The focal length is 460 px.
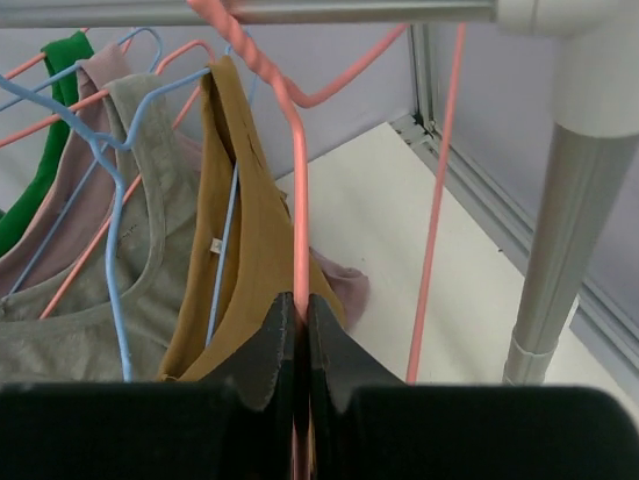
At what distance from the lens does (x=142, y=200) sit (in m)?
0.402

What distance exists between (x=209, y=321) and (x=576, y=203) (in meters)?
0.237

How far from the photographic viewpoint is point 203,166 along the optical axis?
13.11 inches

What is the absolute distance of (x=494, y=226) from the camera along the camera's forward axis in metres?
0.632

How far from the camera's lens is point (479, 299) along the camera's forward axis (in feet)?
1.893

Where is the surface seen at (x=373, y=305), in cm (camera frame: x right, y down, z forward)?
(7.2, 8.7, 60.7)

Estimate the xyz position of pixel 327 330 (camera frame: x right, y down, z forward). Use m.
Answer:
(0.002, 0.022, 0.111)

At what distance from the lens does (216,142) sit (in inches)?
13.51

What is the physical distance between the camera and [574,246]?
0.146 meters

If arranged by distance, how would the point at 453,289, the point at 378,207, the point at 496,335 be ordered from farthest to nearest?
the point at 378,207
the point at 453,289
the point at 496,335

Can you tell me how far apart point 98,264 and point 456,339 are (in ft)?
1.342

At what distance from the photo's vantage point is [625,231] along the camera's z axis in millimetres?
471

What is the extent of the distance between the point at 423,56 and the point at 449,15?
0.627 meters

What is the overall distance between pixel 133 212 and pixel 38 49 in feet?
0.708

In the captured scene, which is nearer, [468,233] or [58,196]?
[58,196]

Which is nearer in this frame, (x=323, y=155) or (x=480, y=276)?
(x=480, y=276)

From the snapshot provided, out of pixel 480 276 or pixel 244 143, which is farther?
pixel 480 276

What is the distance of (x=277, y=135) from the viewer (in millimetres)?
701

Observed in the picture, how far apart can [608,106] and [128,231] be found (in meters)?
0.387

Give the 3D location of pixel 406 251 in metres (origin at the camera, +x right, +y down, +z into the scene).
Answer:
(0.120, 0.016, 0.637)

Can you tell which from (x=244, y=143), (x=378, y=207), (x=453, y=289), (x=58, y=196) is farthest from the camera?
(x=378, y=207)

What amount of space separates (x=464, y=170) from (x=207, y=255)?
0.495 meters

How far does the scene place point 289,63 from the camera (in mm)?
619
